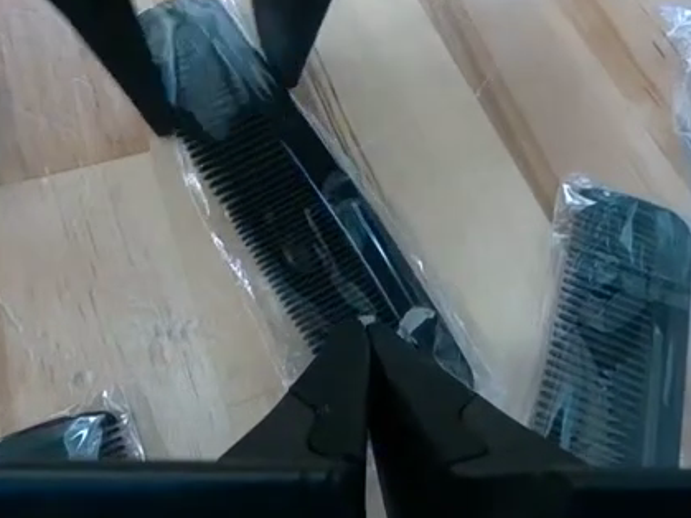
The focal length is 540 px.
Tell me how far into the scene the spot at x=602, y=484 sits, measured from the camera.
36 millimetres or so.
Estimate how far from the lens the spot at x=418, y=381 is.
The depth is 77 millimetres.
Is the spot at x=533, y=502 nearer the camera than the spot at x=178, y=53 is?
Yes
Which is farther out, the spot at x=609, y=513 or the spot at x=324, y=413?
The spot at x=324, y=413, by depth.
What depth would a depth sensor at the camera report for the spot at x=399, y=492?
75 millimetres.
Find the distance between the spot at x=418, y=381 and the spot at x=609, y=513.
Best guess: 41 millimetres.
how far is the spot at x=399, y=492 from the spot at x=178, y=53 in real life
That's roughly 120 millimetres.
In three-dimensional space, how far apart are the spot at x=602, y=484 and the spot at x=533, y=502?
It's about 6 millimetres.
